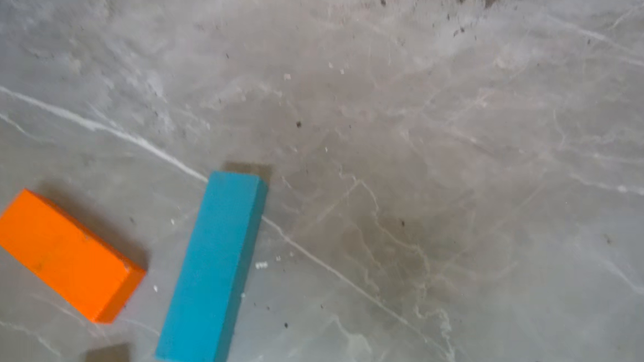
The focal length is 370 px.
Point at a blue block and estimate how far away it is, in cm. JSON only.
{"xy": [203, 310], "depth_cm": 17.9}
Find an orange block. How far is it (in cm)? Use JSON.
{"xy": [59, 251], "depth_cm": 20.0}
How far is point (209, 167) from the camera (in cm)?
22.7
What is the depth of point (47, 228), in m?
0.205
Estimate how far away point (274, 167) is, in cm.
22.2
